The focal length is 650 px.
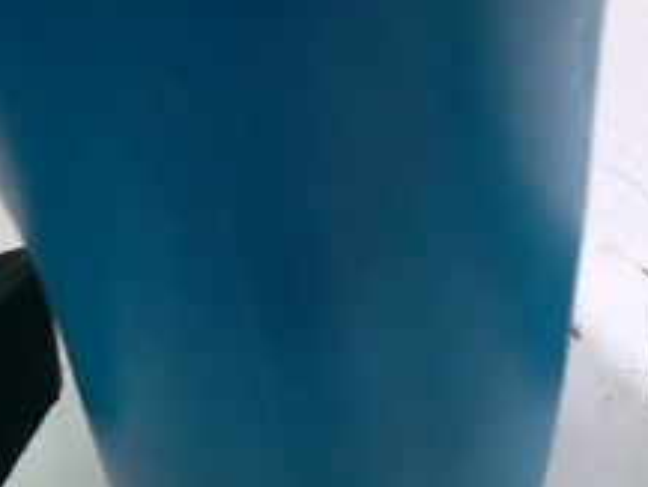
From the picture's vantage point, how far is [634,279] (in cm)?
18.1

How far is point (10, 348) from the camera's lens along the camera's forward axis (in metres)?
0.078

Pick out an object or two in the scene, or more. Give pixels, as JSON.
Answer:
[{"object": "blue bottle", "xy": [306, 219]}]

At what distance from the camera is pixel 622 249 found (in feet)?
0.623

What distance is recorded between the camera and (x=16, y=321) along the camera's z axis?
0.262 feet

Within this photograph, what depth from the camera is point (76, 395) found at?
0.556 feet

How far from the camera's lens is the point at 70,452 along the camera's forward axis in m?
0.157

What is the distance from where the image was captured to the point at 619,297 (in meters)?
0.177
